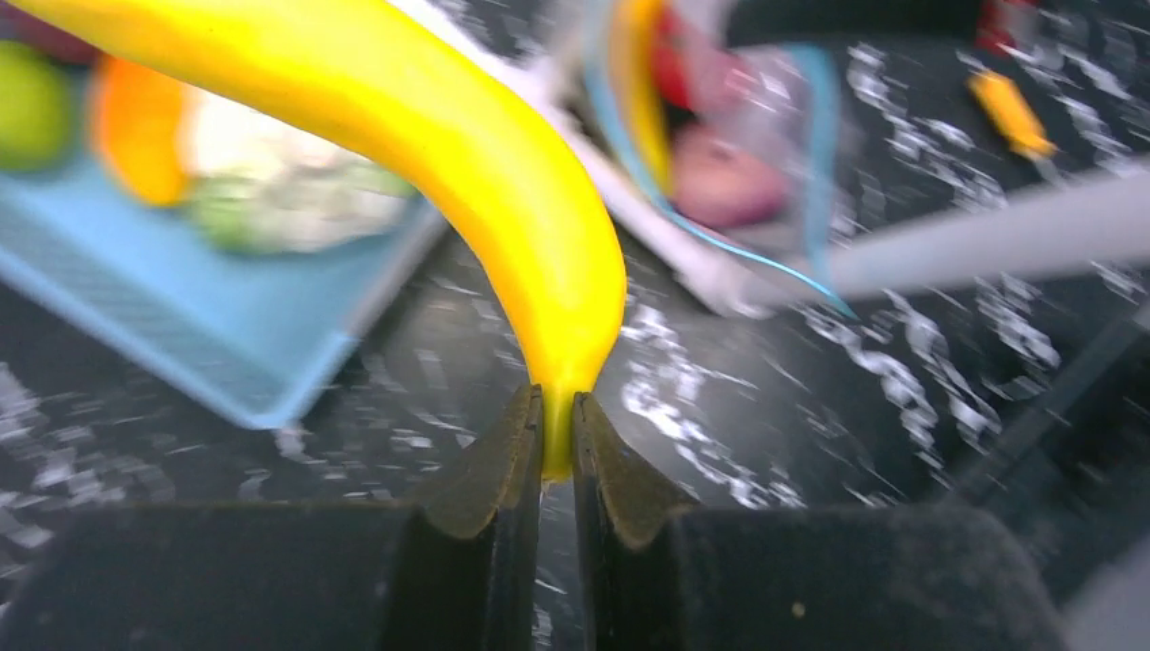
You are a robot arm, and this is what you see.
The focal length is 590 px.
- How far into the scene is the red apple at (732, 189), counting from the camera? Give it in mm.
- ~351 mm
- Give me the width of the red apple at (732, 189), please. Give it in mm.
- ~49 mm
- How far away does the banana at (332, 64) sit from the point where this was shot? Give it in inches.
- ~5 in
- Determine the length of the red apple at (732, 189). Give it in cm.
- ~7 cm
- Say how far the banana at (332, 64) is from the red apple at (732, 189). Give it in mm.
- ~274 mm
